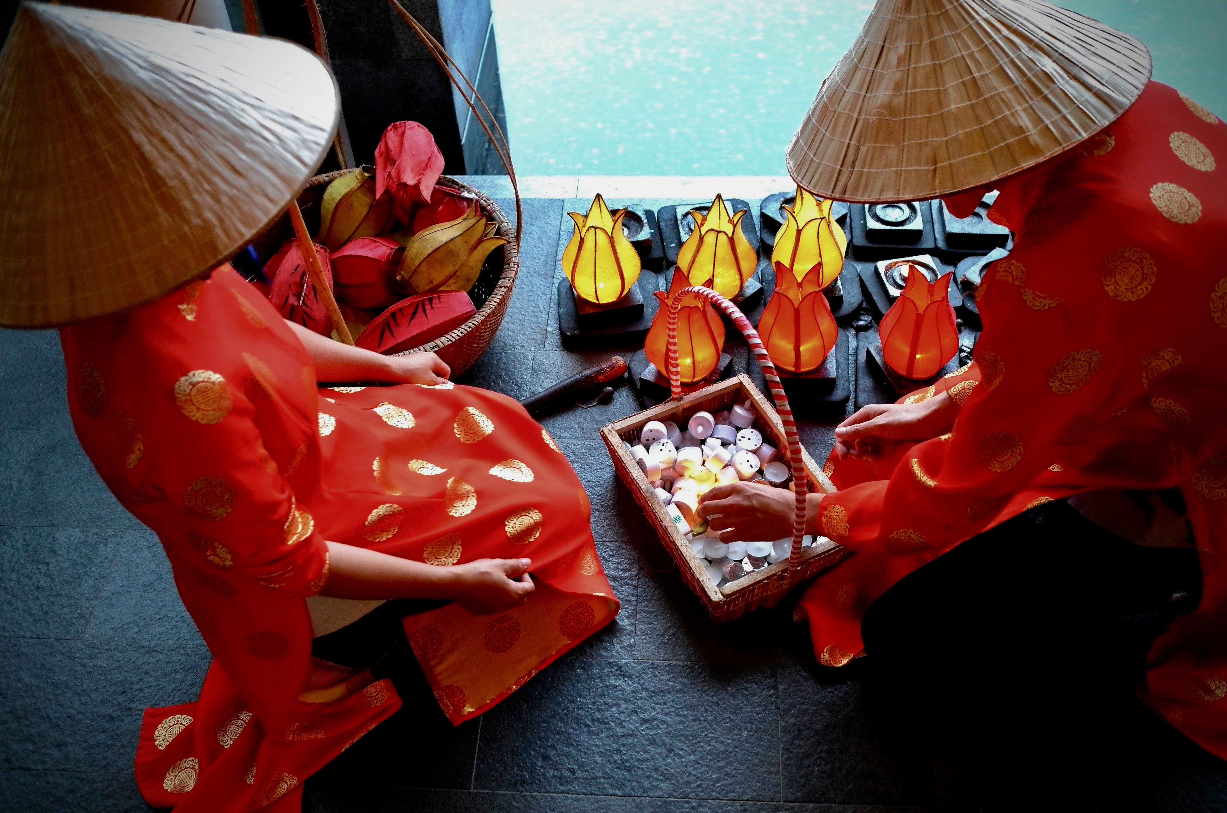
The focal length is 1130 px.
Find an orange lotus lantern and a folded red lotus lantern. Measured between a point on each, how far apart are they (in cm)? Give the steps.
Orange lotus lantern: pixel (919, 327), depth ≈ 163.9 cm
Folded red lotus lantern: pixel (416, 321), depth ≈ 168.5 cm
Difference across the image ≈ 73.6 cm
Depth difference = 168.5 − 163.9 = 4.6 cm
Total distance = √(difference across the image² + depth difference²) = √(73.6² + 4.6²) = 73.7 cm
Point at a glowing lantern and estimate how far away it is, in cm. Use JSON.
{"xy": [689, 333], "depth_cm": 164.0}
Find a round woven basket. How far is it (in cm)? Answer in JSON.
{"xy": [481, 290], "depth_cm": 183.4}
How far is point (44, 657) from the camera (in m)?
1.529
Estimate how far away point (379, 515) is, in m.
1.312
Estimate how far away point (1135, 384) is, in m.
1.117
